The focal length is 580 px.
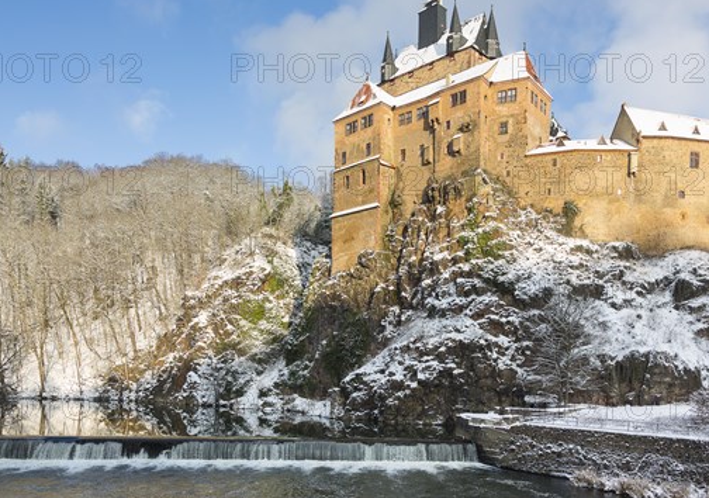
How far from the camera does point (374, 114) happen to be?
60834mm

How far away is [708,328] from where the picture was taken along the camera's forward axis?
132 feet

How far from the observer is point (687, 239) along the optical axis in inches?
1940

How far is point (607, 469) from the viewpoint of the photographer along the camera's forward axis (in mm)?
25961

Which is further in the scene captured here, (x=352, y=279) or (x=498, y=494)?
(x=352, y=279)

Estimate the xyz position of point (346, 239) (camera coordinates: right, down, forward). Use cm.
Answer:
(-79, -97, 5991)

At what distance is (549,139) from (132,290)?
2151 inches

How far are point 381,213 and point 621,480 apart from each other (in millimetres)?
36938

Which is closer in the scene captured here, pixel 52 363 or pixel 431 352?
pixel 431 352

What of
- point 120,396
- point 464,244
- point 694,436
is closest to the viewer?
point 694,436

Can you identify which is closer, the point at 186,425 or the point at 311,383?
the point at 186,425

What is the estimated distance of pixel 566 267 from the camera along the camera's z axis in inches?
1792

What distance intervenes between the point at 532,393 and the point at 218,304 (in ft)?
127

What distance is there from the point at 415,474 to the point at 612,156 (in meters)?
36.0

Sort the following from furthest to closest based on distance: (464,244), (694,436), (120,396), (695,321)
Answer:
(120,396) → (464,244) → (695,321) → (694,436)

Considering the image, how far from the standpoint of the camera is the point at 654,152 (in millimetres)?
50433

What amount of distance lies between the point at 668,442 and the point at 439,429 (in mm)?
17779

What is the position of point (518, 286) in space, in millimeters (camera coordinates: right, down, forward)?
(12726, 2882, 44539)

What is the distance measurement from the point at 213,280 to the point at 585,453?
171 feet

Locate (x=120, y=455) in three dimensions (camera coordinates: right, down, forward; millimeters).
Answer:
(-12055, 10604, 30310)

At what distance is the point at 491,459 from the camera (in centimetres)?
2983

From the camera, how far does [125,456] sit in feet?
99.5

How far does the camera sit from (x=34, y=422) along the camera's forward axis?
4497cm
